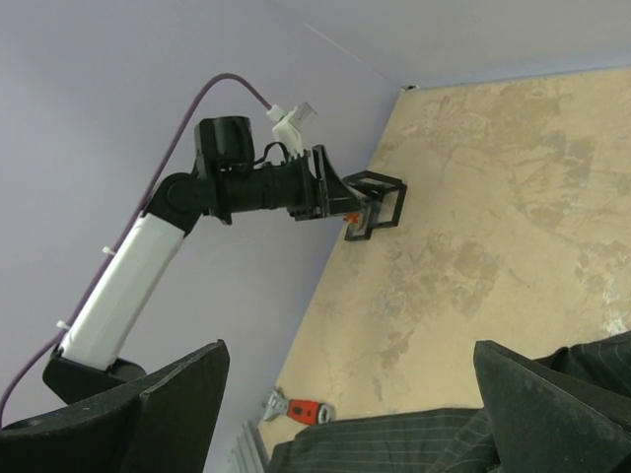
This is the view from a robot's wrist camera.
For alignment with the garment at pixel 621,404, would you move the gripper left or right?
right
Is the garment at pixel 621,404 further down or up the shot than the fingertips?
down
